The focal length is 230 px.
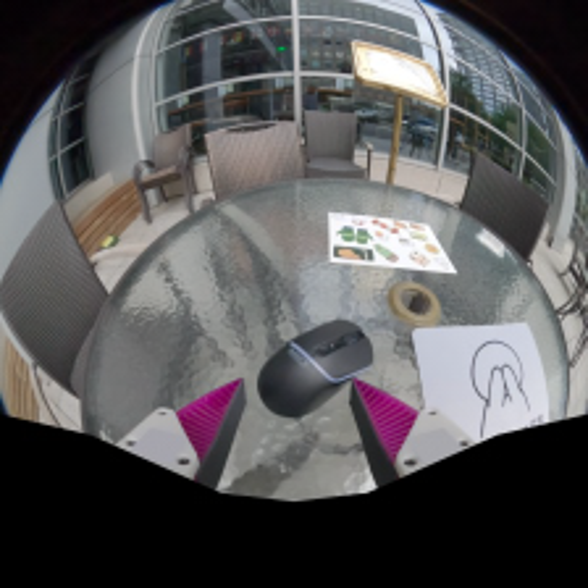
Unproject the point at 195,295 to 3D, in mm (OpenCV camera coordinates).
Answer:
(-134, 3, 291)

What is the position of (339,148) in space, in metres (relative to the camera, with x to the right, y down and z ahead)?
(0.447, -1.426, 1.904)

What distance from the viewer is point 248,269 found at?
32.4 cm

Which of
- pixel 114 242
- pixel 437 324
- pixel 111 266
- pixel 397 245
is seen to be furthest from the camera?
pixel 114 242

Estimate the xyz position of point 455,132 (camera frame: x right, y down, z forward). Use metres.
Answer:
(2.035, -2.033, 1.731)

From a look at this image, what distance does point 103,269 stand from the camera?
1.613m

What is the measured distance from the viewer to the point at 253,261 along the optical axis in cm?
33.5

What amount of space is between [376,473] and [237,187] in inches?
47.28

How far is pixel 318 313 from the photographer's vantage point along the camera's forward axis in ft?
0.870

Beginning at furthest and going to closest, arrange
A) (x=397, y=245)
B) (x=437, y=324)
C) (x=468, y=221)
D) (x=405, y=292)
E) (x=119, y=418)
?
(x=468, y=221)
(x=397, y=245)
(x=405, y=292)
(x=437, y=324)
(x=119, y=418)

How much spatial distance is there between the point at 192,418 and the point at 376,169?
280.6 centimetres

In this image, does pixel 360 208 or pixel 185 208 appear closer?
pixel 360 208

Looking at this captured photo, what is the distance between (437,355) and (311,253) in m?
0.227

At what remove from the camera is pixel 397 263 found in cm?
32.2

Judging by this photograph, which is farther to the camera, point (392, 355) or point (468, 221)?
point (468, 221)

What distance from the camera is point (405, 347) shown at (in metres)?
0.227

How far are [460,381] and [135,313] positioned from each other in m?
0.426

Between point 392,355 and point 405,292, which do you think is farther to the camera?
point 405,292

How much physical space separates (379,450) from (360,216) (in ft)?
1.368

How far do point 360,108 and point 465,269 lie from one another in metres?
2.608

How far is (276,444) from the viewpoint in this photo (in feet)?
0.547

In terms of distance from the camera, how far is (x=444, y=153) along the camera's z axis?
200.3 centimetres

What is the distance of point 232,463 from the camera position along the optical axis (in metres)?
0.153
